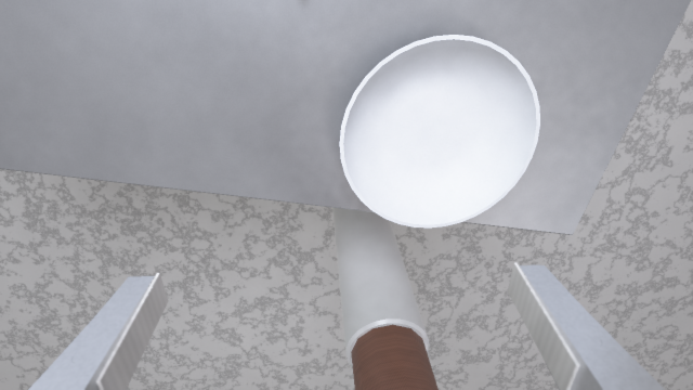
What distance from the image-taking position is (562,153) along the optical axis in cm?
36.3

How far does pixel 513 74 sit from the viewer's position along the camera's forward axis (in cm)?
29.9

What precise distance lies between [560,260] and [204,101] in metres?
1.369

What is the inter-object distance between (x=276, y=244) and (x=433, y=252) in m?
0.499

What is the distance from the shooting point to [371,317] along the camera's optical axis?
0.423 meters

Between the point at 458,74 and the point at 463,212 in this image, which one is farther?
the point at 463,212

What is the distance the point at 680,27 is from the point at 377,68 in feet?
3.843

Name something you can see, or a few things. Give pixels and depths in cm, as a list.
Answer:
- bowl [440, 131]: 34.0 cm

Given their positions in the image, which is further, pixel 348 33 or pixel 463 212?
pixel 463 212

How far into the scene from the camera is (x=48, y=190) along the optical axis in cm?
111.7

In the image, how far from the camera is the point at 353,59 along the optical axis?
0.312m

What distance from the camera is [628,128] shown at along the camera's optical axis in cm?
116.2

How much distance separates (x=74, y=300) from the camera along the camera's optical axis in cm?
129.7

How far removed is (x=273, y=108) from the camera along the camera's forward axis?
325mm

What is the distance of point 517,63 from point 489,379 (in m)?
1.640

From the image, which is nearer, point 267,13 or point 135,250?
point 267,13

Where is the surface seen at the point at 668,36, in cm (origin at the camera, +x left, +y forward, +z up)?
(-25.3, 32.2, 12.5)

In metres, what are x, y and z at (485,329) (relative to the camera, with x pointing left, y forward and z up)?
(-0.509, 1.498, -0.493)
